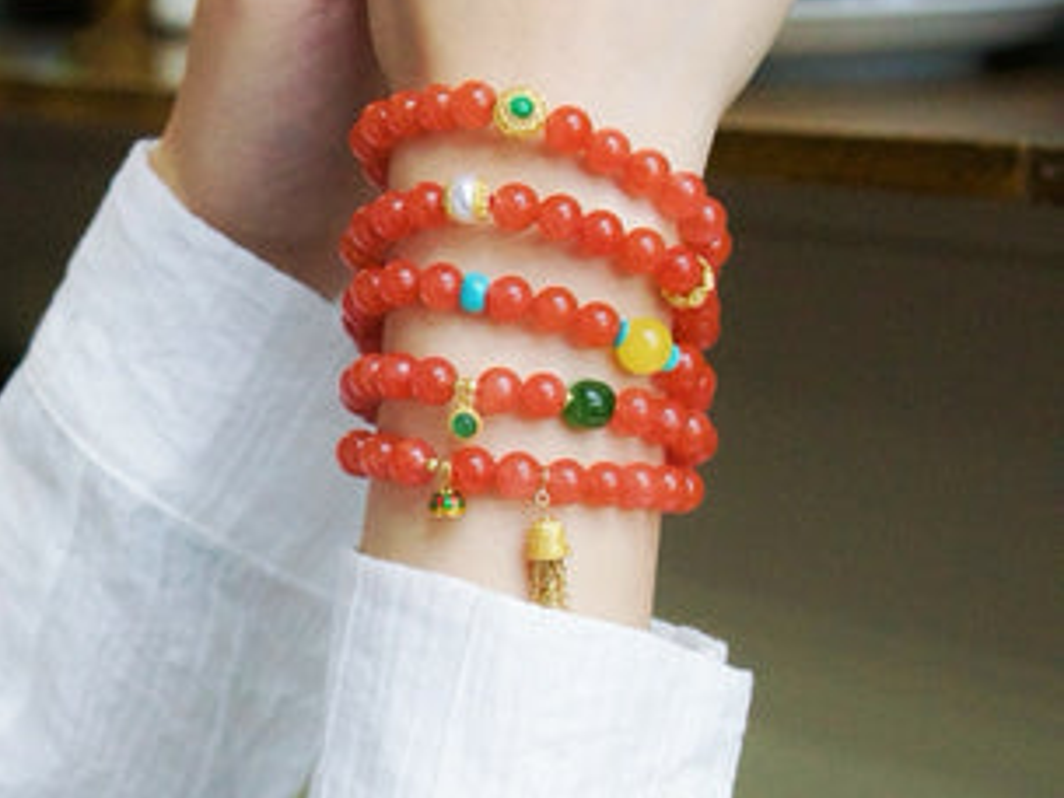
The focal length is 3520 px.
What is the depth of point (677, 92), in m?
0.642
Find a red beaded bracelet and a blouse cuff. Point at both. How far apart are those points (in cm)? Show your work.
Red beaded bracelet: pixel (537, 316), depth ≈ 63.0 cm
Blouse cuff: pixel (530, 764), depth ≈ 61.7 cm
Gap in the image plane ≈ 8.0 cm
Depth gap = 63.0 - 61.7 = 1.3 cm
Total distance = √(gap in the image plane² + depth gap²) = √(8.0² + 1.3²) = 8.1 cm
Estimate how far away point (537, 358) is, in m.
0.635
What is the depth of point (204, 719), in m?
0.791
